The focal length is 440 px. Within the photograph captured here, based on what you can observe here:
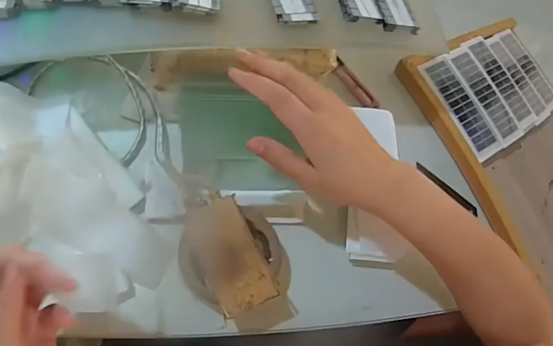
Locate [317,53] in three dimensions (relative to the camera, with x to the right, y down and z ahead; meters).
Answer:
(0.044, -0.124, 0.442)

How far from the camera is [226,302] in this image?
0.357 metres

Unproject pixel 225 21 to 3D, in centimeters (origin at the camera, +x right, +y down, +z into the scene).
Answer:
(-4.5, -14.3, 39.3)

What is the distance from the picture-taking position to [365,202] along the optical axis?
1.166ft

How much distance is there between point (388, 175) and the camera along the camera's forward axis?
349mm

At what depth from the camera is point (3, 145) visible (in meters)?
0.345

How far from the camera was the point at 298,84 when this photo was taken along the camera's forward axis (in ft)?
1.160

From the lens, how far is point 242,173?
452 mm

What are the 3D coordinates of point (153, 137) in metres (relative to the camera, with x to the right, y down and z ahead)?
(-0.128, -0.038, 0.444)

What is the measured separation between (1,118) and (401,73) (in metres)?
0.476

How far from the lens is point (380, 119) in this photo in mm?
475

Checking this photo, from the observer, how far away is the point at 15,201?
1.156 ft

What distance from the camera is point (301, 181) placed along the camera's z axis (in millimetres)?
369
